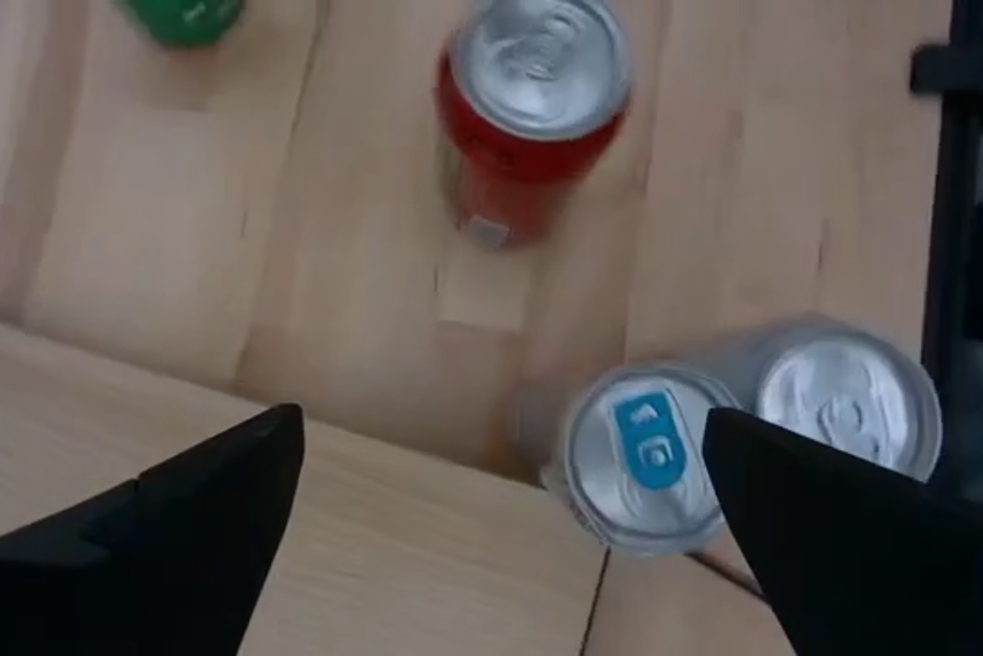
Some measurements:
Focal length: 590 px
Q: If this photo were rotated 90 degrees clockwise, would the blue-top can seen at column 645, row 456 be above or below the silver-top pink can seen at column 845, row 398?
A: above
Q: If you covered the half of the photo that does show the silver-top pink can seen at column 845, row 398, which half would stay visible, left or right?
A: left
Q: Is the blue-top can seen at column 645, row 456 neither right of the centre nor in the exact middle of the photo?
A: no
